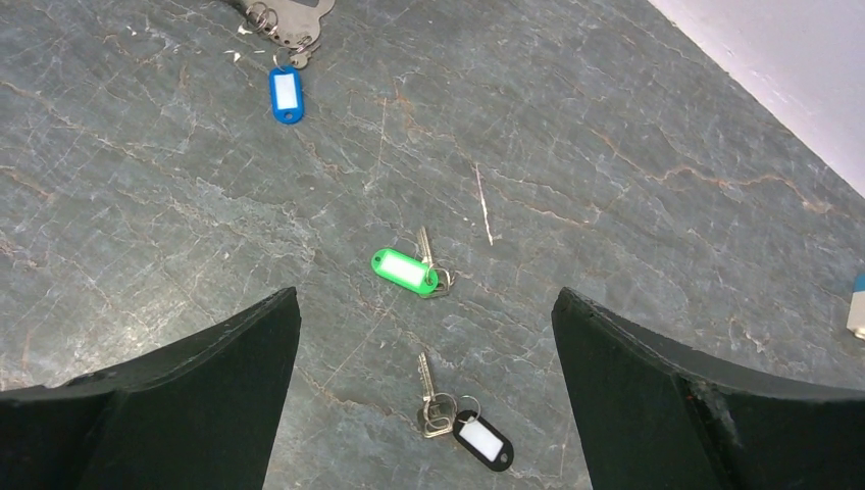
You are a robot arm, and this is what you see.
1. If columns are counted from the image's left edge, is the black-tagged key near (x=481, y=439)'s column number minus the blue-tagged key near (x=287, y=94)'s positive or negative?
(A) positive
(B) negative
A
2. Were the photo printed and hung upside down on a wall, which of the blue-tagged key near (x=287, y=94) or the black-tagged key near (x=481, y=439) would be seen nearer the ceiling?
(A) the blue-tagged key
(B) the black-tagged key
B
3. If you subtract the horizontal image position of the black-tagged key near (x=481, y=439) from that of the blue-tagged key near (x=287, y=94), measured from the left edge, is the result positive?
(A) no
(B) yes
A
